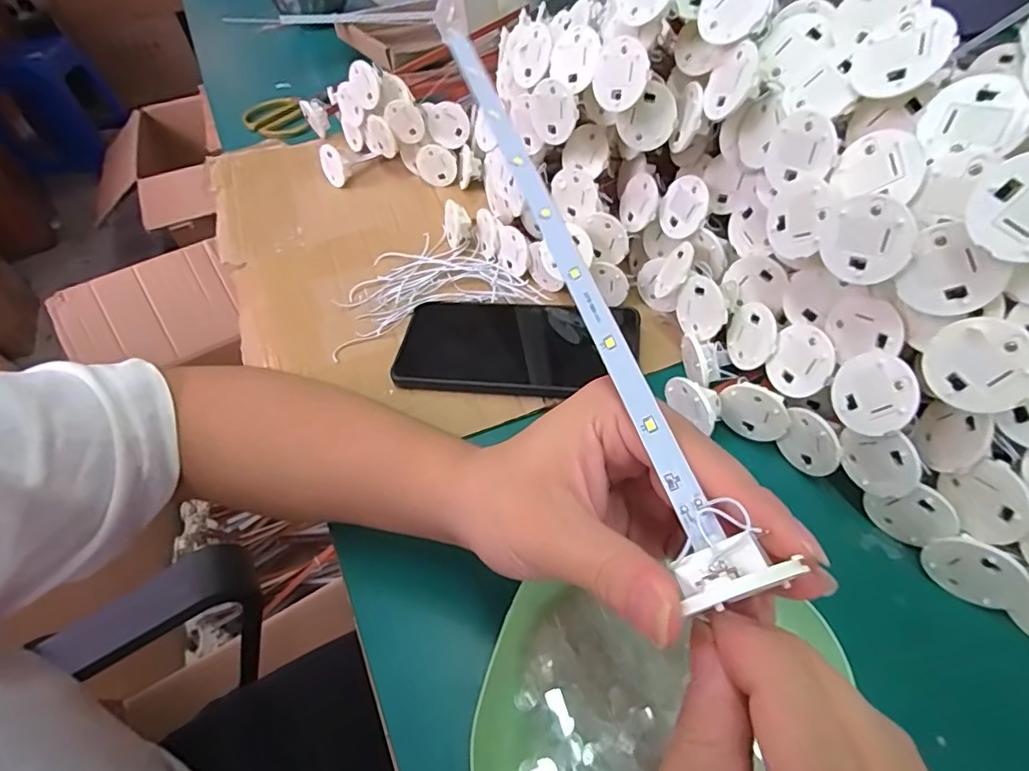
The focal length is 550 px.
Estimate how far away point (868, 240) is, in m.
0.241
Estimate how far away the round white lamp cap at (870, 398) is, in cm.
25.8
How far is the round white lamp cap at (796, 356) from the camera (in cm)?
29.4
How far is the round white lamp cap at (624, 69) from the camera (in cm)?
32.7
